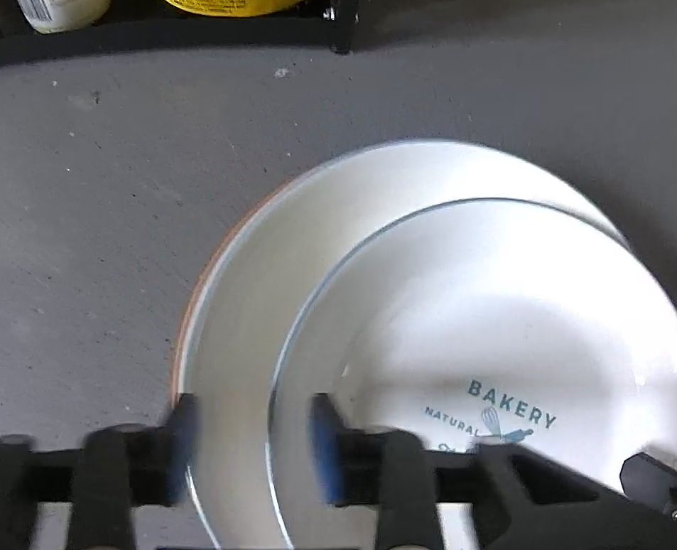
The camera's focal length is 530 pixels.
Comparing how far point (183, 119) and the larger plate at pixel (261, 290) are from the camera, the farther is point (183, 119).
From the camera's viewpoint, the farther of the bakery plate at pixel (509, 332) and point (197, 184) is point (197, 184).
The range from the camera to point (624, 228) is 26.1 centimetres.
From the look of it, point (397, 123) is 25.7 centimetres from the camera.
Between point (186, 264) and point (381, 197), the object deeper in the scene is point (186, 264).
